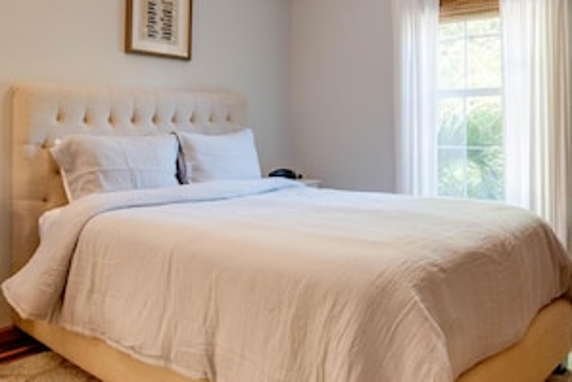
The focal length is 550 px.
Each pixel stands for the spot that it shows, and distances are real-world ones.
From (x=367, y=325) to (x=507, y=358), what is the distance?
0.76 meters

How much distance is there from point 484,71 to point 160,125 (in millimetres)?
2056

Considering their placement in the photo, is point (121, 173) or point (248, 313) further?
point (121, 173)

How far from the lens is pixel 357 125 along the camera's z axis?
13.3 feet

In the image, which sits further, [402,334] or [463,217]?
[463,217]

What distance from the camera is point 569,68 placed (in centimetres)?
306

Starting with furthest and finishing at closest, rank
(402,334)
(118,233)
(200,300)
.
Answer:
(118,233)
(200,300)
(402,334)

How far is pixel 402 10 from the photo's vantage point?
3.62 m

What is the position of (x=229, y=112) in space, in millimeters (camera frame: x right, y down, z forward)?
(-401, -564, 3773)

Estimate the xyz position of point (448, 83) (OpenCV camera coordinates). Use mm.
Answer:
(1055, -719, 3559)

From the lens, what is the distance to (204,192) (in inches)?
103

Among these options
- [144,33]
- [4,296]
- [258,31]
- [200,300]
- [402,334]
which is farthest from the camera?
[258,31]

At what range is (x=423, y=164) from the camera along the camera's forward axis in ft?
11.9

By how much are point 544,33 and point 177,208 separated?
228 cm

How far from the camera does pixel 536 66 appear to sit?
3.12 meters

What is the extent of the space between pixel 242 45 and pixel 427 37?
133cm

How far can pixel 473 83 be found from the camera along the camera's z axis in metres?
3.47

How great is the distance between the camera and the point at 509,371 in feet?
6.30

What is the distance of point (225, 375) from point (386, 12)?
2.93 metres

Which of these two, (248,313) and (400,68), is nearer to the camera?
(248,313)

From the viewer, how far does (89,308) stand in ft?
7.03

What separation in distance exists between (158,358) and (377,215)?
37.5 inches

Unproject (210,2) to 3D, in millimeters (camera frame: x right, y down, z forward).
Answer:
(-536, -1329, 3688)
